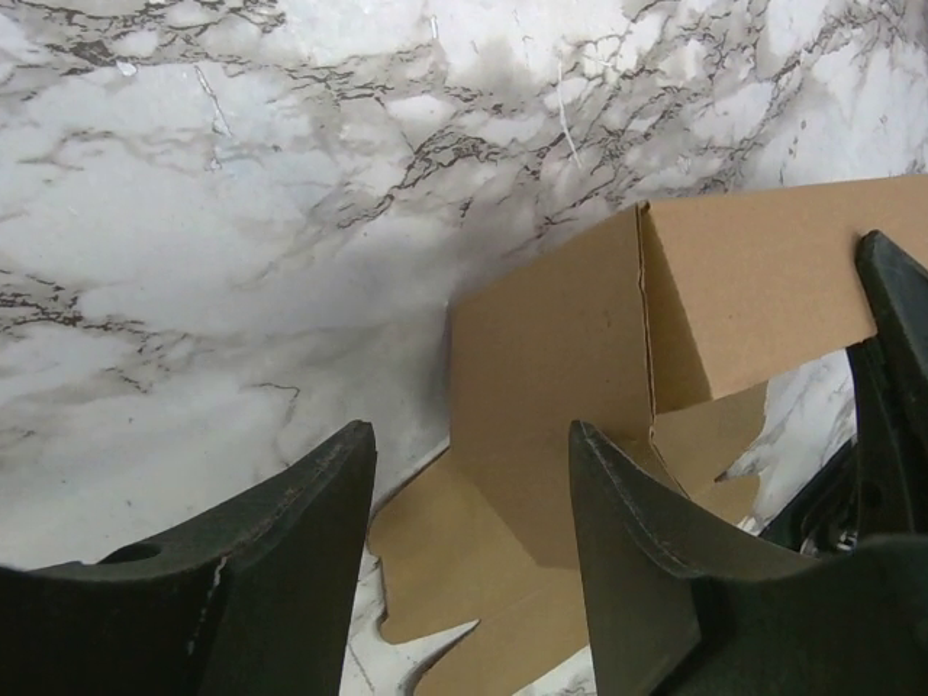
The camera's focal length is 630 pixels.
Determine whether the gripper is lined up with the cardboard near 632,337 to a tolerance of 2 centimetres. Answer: No.
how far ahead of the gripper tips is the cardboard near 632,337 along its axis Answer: 17 millimetres.
